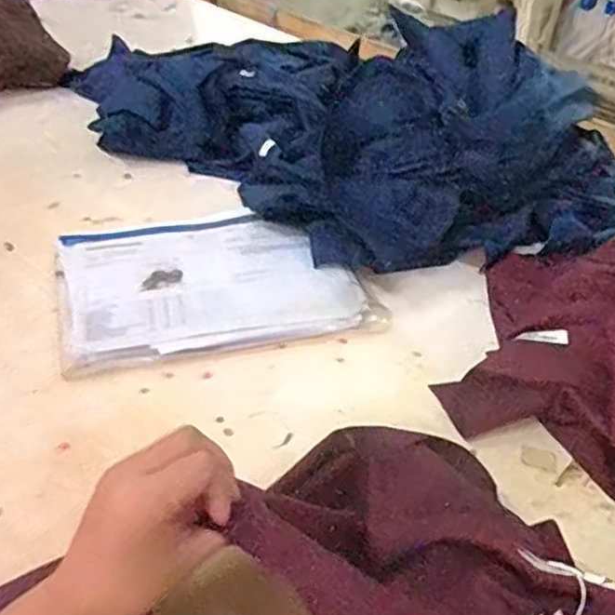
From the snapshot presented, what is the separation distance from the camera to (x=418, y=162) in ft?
2.70

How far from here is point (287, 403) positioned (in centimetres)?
62.3

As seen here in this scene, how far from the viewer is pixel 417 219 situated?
2.686 feet

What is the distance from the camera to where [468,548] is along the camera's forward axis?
441mm

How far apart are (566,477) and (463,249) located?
1.167ft

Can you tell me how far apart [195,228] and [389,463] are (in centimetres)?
43.6

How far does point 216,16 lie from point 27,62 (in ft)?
2.25

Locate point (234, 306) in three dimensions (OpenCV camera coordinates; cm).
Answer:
(-7.5, 0.0, 70.9)

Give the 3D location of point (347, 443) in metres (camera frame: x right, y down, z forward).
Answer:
(0.034, 0.113, 0.548)

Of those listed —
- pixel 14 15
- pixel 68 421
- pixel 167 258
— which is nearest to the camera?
pixel 68 421

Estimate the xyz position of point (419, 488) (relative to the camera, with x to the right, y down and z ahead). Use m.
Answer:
(0.089, 0.144, 0.520)

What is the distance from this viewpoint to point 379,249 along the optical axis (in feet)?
2.65

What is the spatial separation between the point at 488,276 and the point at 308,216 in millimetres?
234

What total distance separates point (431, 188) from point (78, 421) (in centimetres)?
48.7

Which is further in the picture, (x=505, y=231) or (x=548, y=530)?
(x=505, y=231)

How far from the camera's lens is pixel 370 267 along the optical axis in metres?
0.80

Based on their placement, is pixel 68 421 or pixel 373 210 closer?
pixel 68 421

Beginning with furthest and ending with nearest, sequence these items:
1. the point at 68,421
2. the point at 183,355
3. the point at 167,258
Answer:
the point at 167,258
the point at 183,355
the point at 68,421

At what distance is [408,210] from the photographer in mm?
820

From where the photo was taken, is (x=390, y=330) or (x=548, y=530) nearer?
(x=548, y=530)

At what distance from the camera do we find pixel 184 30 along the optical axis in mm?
1757

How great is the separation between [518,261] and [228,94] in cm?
52.8

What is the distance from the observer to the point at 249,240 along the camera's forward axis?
0.82m
